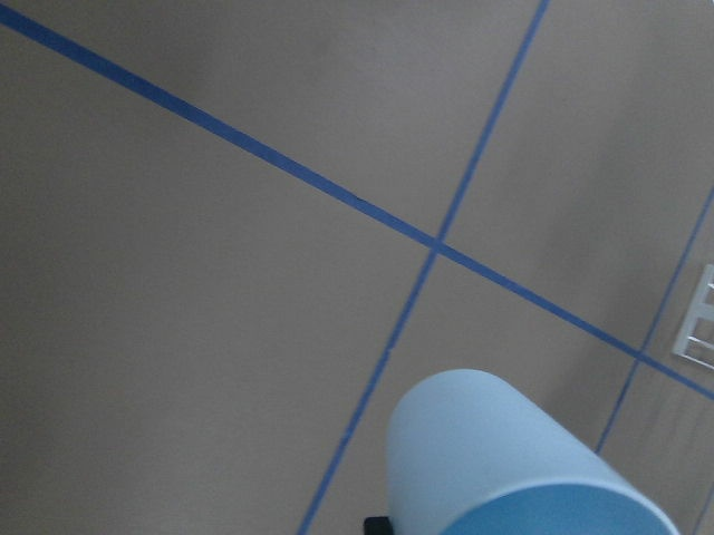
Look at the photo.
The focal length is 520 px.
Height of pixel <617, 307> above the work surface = 69 millimeters.
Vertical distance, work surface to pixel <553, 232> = 33 millimeters.
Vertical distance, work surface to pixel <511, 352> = 31 millimeters.
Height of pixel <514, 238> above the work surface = 18 millimeters.
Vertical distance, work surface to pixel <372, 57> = 0 millimeters.
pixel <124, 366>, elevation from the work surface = 0 millimeters.
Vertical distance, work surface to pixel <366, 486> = 19 millimeters.
